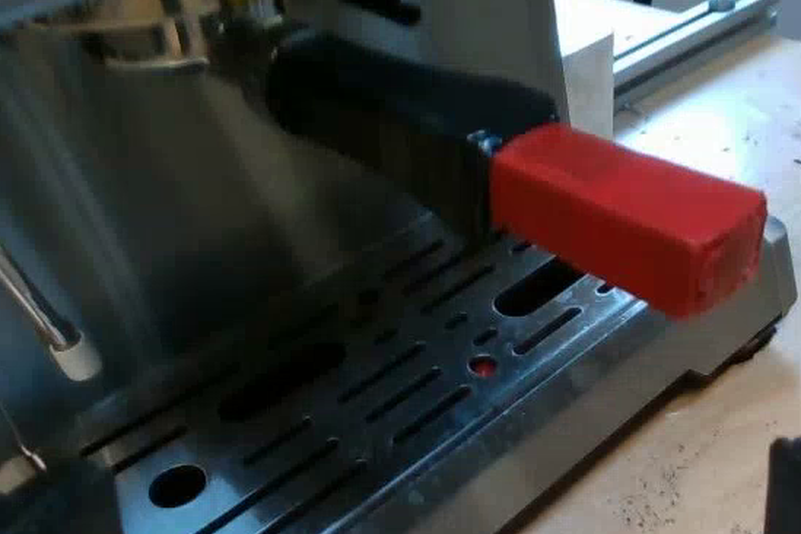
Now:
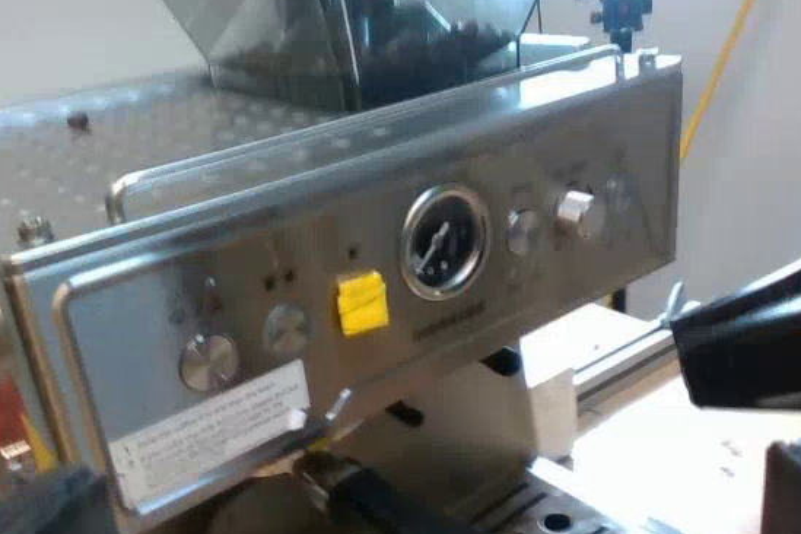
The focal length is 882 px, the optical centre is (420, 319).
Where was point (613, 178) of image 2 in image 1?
out of view
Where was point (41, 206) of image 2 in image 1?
out of view
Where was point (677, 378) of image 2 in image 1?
[733, 70]
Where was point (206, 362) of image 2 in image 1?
out of view
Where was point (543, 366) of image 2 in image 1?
[574, 35]
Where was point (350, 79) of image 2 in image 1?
out of view
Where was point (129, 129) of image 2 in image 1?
out of view
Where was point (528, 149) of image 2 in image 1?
out of view
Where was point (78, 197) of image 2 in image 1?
out of view
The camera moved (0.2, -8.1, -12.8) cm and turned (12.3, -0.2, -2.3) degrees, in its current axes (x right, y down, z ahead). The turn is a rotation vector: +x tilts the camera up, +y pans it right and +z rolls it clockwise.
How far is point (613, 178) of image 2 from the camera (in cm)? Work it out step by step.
Same point in image 1: out of view, so can't triangulate
Depth by eye ~ 39.3 cm
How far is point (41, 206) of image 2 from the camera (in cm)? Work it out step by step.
Same point in image 1: out of view, so can't triangulate
Depth by eye ~ 27.7 cm
